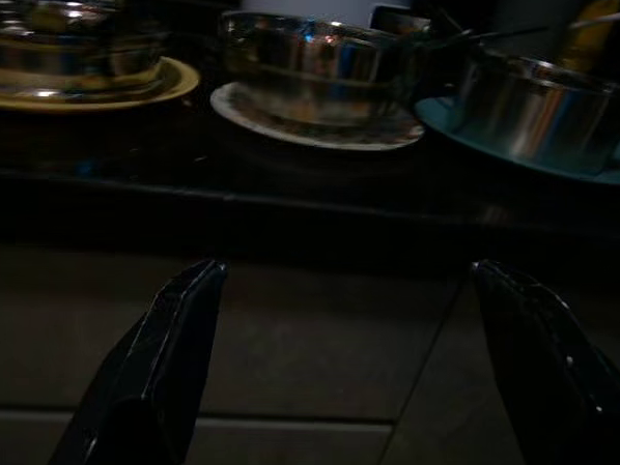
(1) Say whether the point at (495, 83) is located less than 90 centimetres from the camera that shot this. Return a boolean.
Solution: True
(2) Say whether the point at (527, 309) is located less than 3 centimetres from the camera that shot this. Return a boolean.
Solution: False
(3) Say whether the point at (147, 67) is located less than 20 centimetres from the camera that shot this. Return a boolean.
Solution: False
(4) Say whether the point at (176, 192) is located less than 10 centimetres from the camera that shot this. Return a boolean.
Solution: False
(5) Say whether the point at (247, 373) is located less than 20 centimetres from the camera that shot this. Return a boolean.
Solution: False
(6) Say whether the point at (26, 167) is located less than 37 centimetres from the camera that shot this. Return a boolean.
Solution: True
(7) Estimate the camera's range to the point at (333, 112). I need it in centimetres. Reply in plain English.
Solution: Depth: 32.1 centimetres.
